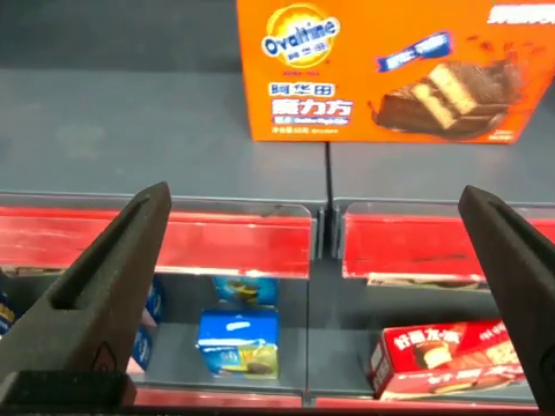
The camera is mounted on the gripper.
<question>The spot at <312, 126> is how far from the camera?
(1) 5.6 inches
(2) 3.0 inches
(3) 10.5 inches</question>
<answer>3</answer>
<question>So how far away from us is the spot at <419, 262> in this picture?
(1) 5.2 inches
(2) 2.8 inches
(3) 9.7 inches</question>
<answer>3</answer>
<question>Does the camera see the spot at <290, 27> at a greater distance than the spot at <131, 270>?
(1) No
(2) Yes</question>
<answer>2</answer>
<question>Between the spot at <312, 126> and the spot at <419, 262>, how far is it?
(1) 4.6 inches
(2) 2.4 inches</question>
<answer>1</answer>
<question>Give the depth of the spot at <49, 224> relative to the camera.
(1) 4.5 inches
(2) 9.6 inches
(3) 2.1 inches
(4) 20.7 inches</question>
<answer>2</answer>
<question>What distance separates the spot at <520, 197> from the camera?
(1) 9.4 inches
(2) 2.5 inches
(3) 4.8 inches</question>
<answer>1</answer>
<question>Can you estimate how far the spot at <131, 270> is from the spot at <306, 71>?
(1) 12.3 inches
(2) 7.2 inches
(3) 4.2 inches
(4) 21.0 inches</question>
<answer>2</answer>
